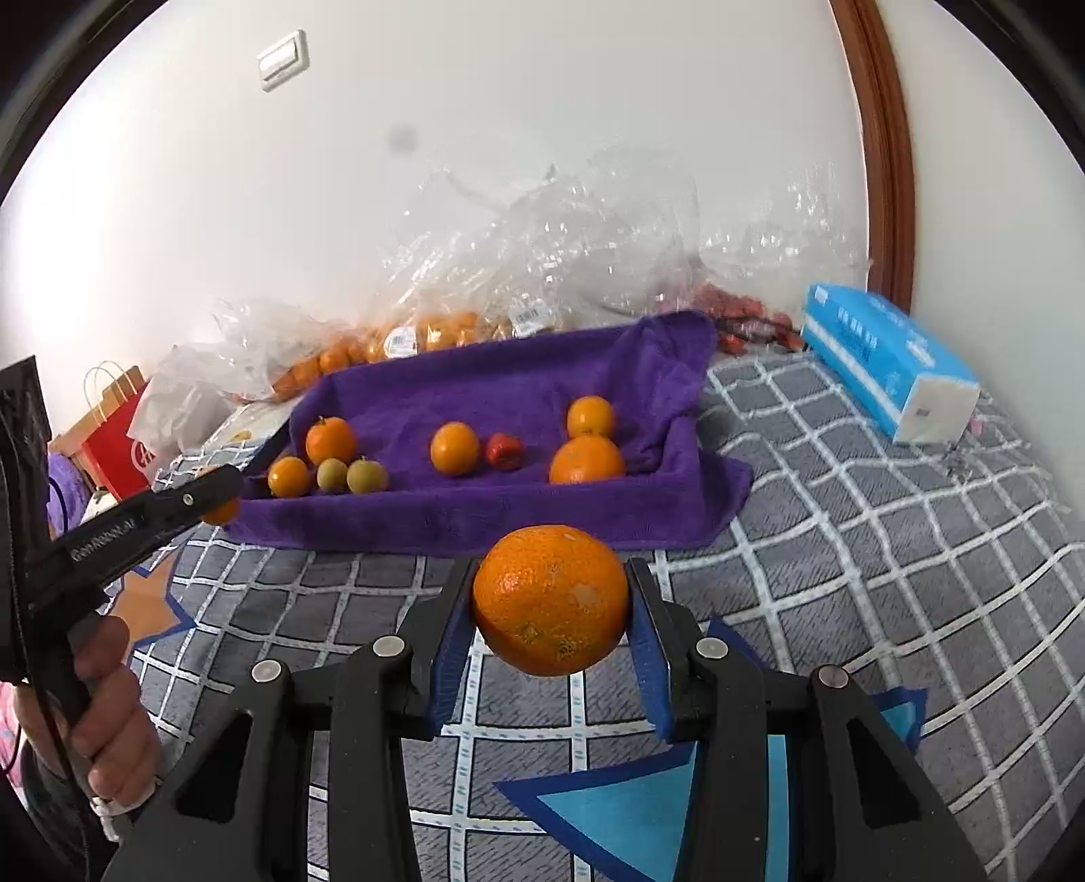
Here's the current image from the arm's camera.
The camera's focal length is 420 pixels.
If the blue tissue pack were pushed directly away from the centre of the photo, which way would it move in the image, left or right?
Answer: right
If a sheet were pulled sideways across the picture so it covered the blue tissue pack before the small orange at (454, 448), which side would it come from, right or left?
Answer: right
